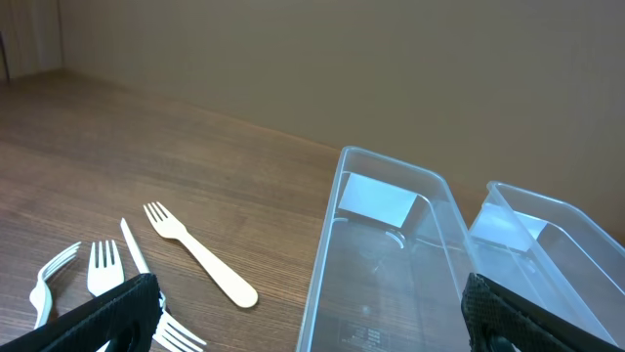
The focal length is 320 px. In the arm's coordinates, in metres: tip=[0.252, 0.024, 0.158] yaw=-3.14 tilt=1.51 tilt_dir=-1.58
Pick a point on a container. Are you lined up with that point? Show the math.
Container: pixel (392, 255)
Going straight down, the gripper lands: below the picture
Gap right in the picture ≈ 0.148 m
Gap up in the picture ≈ 0.228 m
Picture right, in the arm's axes = (cos(yaw), sin(yaw)) = (cos(-3.14), sin(-3.14)) = (-1.000, -0.002)
Picture up, in the arm's axes = (-sin(yaw), cos(yaw)) = (0.002, -1.000)
Move = gap right × picture right + gap up × picture up = 0.148 × (-1.000, -0.002) + 0.228 × (0.002, -1.000) = (-0.148, -0.228) m
Target = tip + move = (0.252, 0.024) + (-0.148, -0.228) = (0.104, -0.204) m
Distance to move = √((-0.148)² + (-0.228)²) = 0.272 m
Lined up (within 0.02 m)? 0.272 ≥ 0.02, so no
